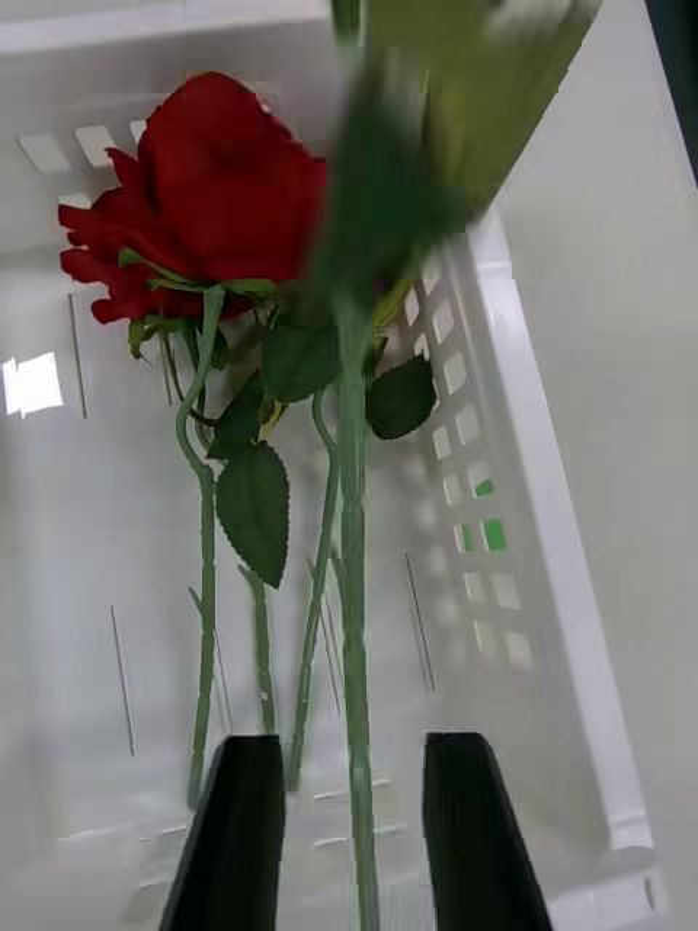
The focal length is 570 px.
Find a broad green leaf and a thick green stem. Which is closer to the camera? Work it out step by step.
Broad green leaf: at (253, 496), depth ≈ 23.4 cm
Thick green stem: at (333, 476), depth ≈ 31.3 cm
Depths: 23.4 < 31.3
Closer: broad green leaf
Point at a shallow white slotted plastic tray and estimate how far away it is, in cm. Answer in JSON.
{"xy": [479, 579], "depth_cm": 27.2}
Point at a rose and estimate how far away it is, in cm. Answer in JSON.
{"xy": [210, 182], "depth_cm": 20.6}
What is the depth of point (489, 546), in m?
0.257
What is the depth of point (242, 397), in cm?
25.4
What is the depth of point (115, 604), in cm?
30.0
